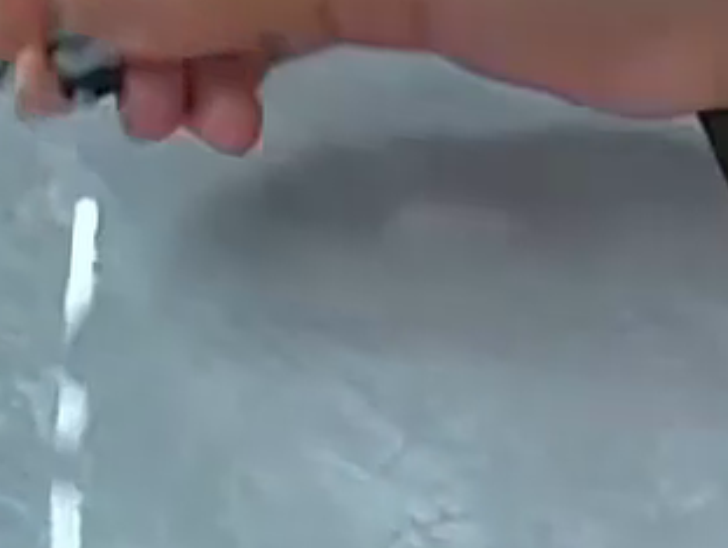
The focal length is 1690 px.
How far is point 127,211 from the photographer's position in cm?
28.8

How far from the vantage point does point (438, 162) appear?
0.302m

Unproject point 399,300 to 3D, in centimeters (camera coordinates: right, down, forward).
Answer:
(0.6, 0.4, 27.5)

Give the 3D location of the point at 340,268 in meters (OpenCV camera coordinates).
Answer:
(-0.004, -0.001, 0.280)

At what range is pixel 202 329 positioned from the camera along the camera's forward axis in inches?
10.55

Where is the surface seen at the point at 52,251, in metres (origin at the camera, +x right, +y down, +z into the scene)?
(-0.053, -0.004, 0.283)

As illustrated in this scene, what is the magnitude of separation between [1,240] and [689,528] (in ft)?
0.415

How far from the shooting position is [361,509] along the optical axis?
0.238 metres

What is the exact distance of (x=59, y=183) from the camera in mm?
297

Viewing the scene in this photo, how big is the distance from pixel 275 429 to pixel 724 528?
67 mm

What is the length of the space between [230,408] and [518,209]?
69 mm

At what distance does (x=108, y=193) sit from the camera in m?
0.292

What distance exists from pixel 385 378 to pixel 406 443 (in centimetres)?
1.4

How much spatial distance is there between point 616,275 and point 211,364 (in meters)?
0.069

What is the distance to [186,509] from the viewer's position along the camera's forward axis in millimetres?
238

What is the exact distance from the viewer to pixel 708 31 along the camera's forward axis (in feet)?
0.819

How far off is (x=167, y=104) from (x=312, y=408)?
52 millimetres

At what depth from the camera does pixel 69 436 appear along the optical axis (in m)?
0.248
